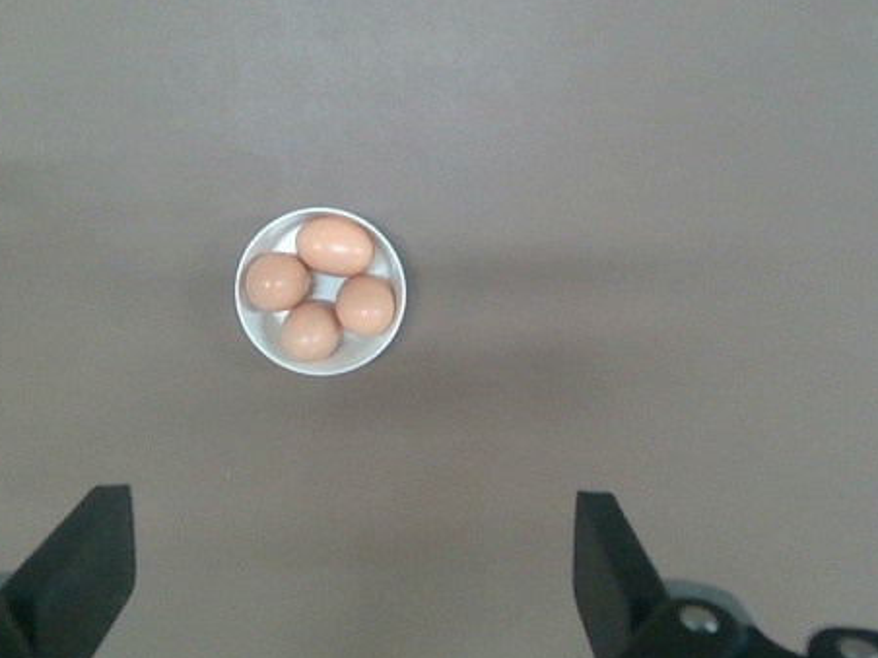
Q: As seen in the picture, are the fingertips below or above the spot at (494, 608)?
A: above
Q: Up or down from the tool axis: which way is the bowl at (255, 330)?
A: down
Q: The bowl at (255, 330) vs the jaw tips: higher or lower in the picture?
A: higher
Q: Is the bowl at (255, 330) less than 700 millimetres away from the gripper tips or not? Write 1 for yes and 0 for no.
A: 1
